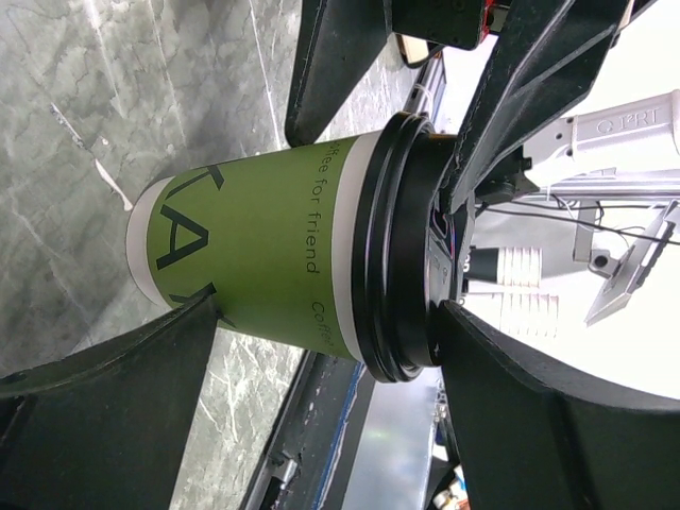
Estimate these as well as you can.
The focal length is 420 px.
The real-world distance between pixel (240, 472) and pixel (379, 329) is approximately 17.1 centimeters.
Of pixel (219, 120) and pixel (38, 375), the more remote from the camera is pixel (219, 120).
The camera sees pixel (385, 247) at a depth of 11.4 centimeters.
